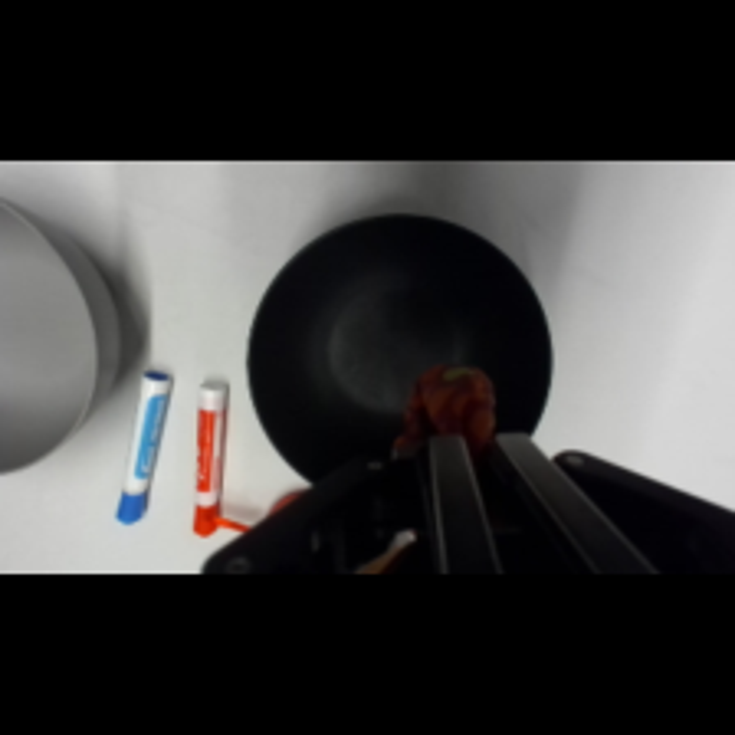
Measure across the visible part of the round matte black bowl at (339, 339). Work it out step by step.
True size ~ 17.0 cm
Edge pixels: (251, 371), (539, 305)
Apparent size = sqrt((539 - 251)**2 + (371 - 305)**2) = 295 px
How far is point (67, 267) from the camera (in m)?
0.215
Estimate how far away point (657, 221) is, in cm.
27.1
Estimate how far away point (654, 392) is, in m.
0.297
